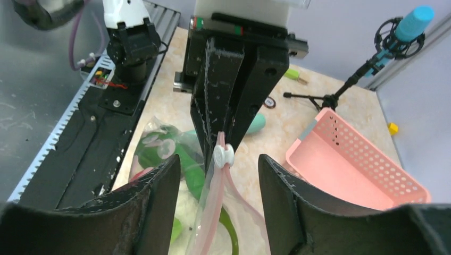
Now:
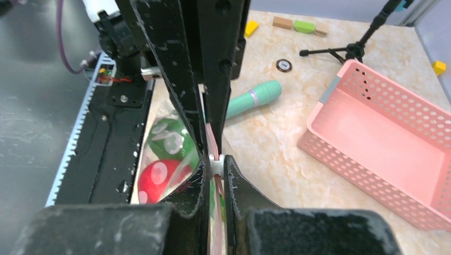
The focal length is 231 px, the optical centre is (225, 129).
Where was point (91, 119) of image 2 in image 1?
[79, 117]
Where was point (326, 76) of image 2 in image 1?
[304, 119]
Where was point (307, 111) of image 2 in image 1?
[285, 146]
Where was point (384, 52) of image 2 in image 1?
[352, 108]
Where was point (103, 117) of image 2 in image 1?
[92, 118]
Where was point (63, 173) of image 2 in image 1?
[36, 167]
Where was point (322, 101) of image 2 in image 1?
[301, 139]
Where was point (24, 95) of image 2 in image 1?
[10, 81]
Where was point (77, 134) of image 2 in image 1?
[61, 129]
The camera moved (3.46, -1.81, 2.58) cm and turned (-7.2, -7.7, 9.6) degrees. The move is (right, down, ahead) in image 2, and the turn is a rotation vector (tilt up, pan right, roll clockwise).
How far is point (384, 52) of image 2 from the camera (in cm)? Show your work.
Match in image 1: (352, 108)
Lens distortion: small
Corrected for the turn = (352, 108) rotated by (7.2, 7.7, -9.6) degrees = (391, 49)
Disparity in x = 391 - 384 = 7 px, too small to triangulate
Depth by eye: about 61.3 cm
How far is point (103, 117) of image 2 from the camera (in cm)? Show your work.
Match in image 1: (92, 118)
Lens distortion: small
Corrected for the turn = (92, 118) rotated by (7.2, 7.7, -9.6) degrees = (127, 109)
Disparity in x = 127 - 103 = 24 px
Pixels from centre = 127 - 225 = -98 px
Depth = (focal length * move right - pixels from centre * move ahead) / disparity = (231 * 3.46 - (-98) * 2.58) / 24 = (799.26 - (-252.84)) / 24 = 1052.1 / 24 = 43.8 cm
